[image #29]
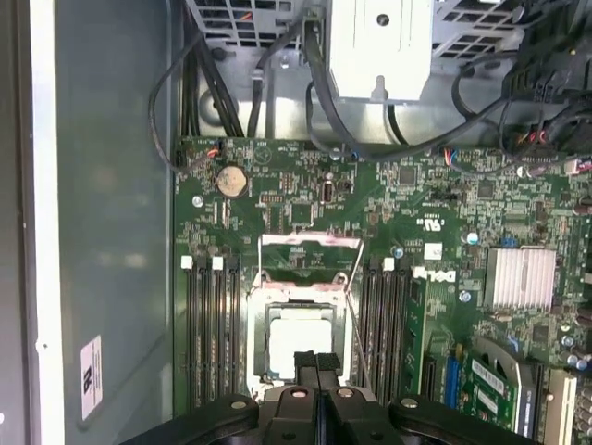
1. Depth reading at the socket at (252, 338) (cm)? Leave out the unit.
26.6
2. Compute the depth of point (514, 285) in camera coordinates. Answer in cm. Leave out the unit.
26.2
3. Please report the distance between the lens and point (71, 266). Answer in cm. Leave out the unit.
13.7
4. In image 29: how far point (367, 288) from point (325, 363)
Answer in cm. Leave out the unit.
12.4
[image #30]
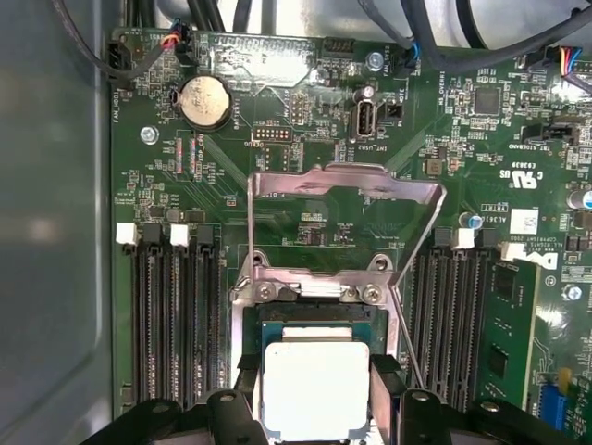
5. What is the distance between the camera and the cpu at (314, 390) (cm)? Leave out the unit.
14.3
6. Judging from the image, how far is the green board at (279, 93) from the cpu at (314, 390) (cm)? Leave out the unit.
12.3
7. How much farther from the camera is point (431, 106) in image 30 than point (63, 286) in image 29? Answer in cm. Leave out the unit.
2.9
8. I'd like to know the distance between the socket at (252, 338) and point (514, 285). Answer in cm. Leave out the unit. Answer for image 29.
19.4
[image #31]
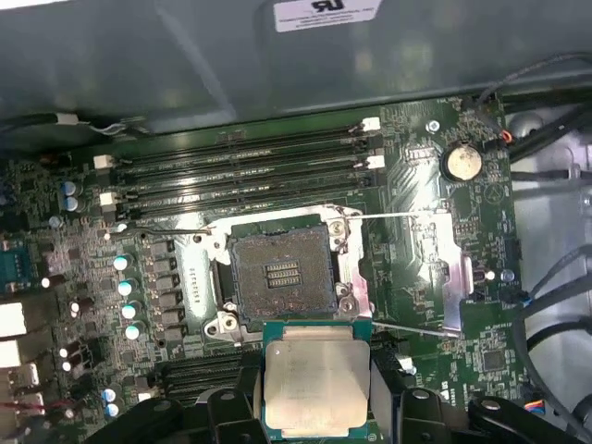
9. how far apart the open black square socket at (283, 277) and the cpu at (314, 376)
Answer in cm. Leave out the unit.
8.1
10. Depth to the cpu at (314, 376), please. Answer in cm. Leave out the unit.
14.4
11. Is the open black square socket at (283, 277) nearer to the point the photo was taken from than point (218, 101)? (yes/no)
no
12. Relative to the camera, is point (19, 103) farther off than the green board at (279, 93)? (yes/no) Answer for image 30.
no
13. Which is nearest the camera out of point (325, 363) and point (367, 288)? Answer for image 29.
point (325, 363)
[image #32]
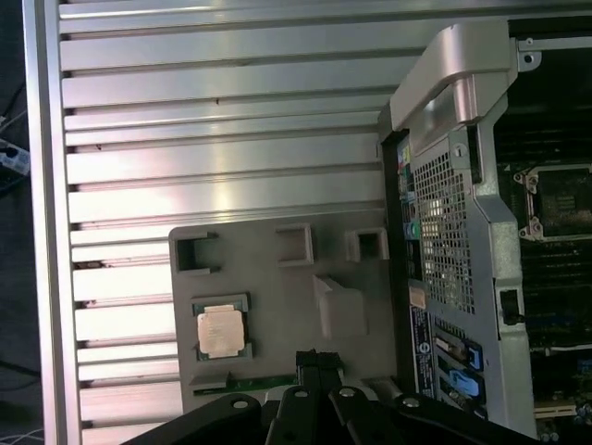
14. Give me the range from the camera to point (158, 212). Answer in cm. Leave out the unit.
37.3
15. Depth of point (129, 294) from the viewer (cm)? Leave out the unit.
36.9
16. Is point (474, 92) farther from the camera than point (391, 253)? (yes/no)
no
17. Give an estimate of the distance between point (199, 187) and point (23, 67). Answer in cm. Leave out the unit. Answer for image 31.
10.7
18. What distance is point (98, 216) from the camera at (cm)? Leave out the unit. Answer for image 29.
15.7
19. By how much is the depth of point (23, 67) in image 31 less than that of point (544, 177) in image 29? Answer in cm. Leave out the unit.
14.6
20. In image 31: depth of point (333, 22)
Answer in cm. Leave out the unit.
11.2
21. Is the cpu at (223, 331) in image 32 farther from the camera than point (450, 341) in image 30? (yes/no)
yes
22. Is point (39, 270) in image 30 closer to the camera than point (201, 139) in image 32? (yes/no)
yes
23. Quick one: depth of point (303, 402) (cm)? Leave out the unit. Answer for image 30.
14.4
